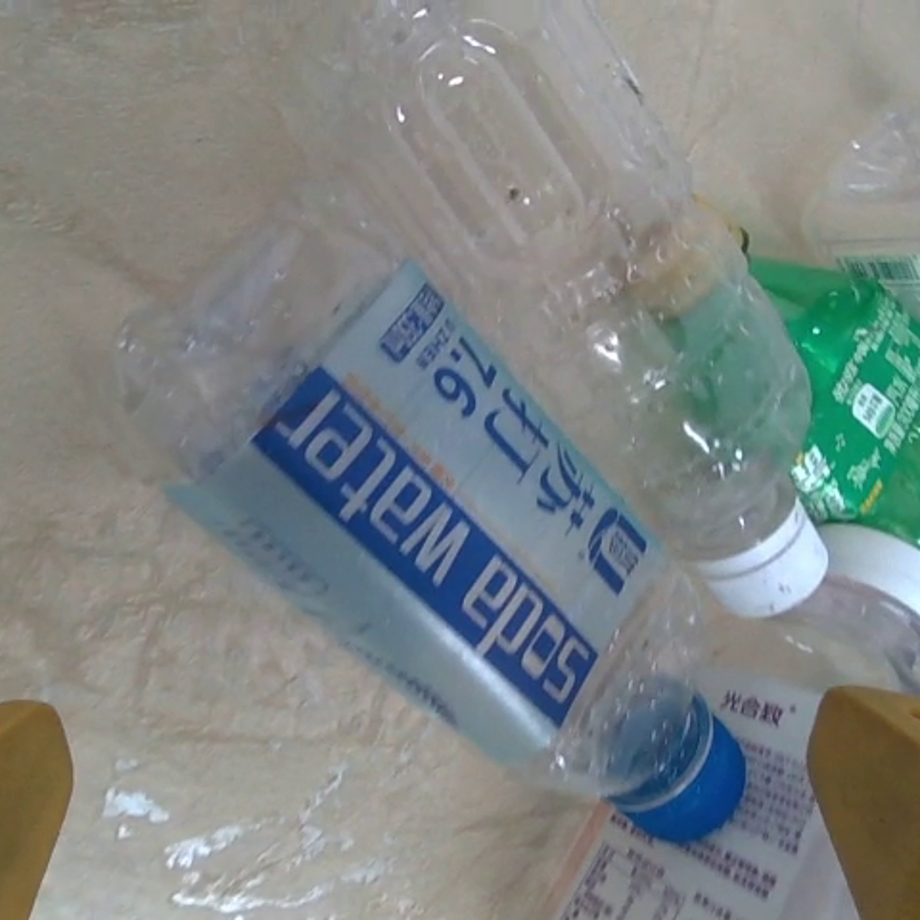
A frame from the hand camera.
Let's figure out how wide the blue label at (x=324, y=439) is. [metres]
0.015 metres

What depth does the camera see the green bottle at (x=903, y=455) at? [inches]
8.1 inches or so.

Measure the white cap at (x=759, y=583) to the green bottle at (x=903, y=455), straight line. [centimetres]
Best guess: 7.0 centimetres.

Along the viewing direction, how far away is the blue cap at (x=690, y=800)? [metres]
Its depth is about 0.164 metres.

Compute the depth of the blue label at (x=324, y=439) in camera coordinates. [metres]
I'd estimate 0.111 metres.

